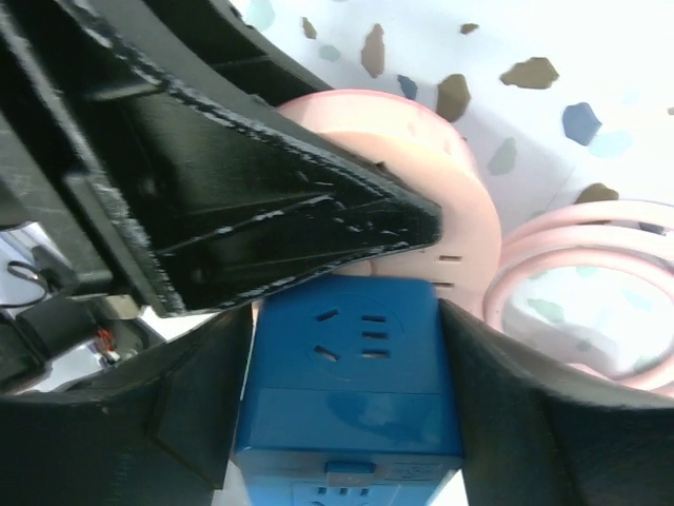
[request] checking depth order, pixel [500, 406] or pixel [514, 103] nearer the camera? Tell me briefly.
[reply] Pixel [500, 406] is closest.
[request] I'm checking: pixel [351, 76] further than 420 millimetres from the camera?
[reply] no
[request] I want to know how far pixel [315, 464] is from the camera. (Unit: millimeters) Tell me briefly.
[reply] I'd estimate 98 millimetres.
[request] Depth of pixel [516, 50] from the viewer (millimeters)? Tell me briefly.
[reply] 152 millimetres or so.
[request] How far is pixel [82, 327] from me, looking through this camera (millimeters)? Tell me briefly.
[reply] 453 millimetres, roughly.
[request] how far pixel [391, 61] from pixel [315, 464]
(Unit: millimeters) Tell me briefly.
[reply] It's about 158 millimetres.
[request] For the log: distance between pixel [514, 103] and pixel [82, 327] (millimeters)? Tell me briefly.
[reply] That's roughly 480 millimetres.
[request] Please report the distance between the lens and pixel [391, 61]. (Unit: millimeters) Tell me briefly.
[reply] Depth: 178 millimetres.
